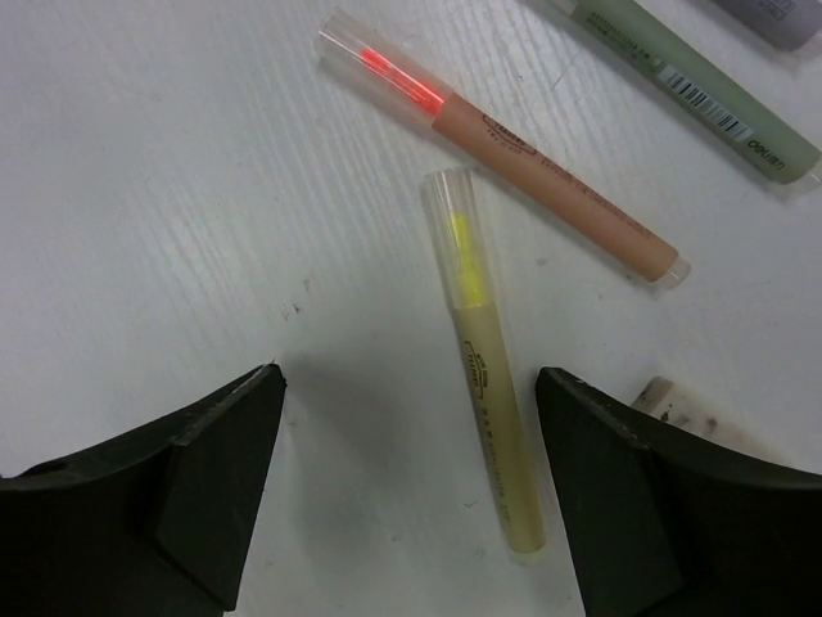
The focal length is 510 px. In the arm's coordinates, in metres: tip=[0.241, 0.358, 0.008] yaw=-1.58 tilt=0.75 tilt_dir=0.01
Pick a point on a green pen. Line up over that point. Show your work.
Green pen: at (694, 90)
Spot straight below the gripper: (407, 375)
Offset right in the image ~ 0.077 m
Offset up in the image ~ 0.079 m
Image right, in the arm's axes = (cos(yaw), sin(yaw)) = (cos(-1.58), sin(-1.58)) = (-0.009, -1.000)
Image up, in the arm's axes = (-sin(yaw), cos(yaw)) = (1.000, -0.009)
Move = offset right * image right + offset up * image up = 0.077 * (-0.009, -1.000) + 0.079 * (1.000, -0.009) = (0.078, -0.078) m
Goal = tip + move = (0.241, 0.358) + (0.078, -0.078) = (0.319, 0.280) m
Length of the move = sqrt(0.078**2 + (-0.078)**2) = 0.110 m
Lined up before moving (within 0.02 m)? 0.110 >= 0.02, so no
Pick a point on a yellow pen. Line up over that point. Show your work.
Yellow pen: at (482, 411)
Spot straight below the gripper: (407, 375)
Offset right in the image ~ 0.022 m
Offset up in the image ~ -0.011 m
Image right, in the arm's axes = (cos(yaw), sin(yaw)) = (cos(-1.58), sin(-1.58)) = (-0.009, -1.000)
Image up, in the arm's axes = (-sin(yaw), cos(yaw)) = (1.000, -0.009)
Move = offset right * image right + offset up * image up = 0.022 * (-0.009, -1.000) + (-0.011) * (1.000, -0.009) = (-0.011, -0.022) m
Goal = tip + move = (0.241, 0.358) + (-0.011, -0.022) = (0.230, 0.336) m
Length of the move = sqrt((-0.011)**2 + (-0.022)**2) = 0.025 m
Lined up before moving (within 0.02 m)? 0.025 >= 0.02, so no
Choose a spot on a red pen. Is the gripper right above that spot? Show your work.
Red pen: at (514, 169)
Spot straight below the gripper: (407, 375)
Offset right in the image ~ 0.030 m
Offset up in the image ~ 0.059 m
Image right, in the arm's axes = (cos(yaw), sin(yaw)) = (cos(-1.58), sin(-1.58)) = (-0.009, -1.000)
Image up, in the arm's axes = (-sin(yaw), cos(yaw)) = (1.000, -0.009)
Move = offset right * image right + offset up * image up = 0.030 * (-0.009, -1.000) + 0.059 * (1.000, -0.009) = (0.059, -0.031) m
Goal = tip + move = (0.241, 0.358) + (0.059, -0.031) = (0.300, 0.327) m
Length of the move = sqrt(0.059**2 + (-0.031)**2) = 0.067 m
Lined up (within 0.02 m)? 0.067 >= 0.02, so no
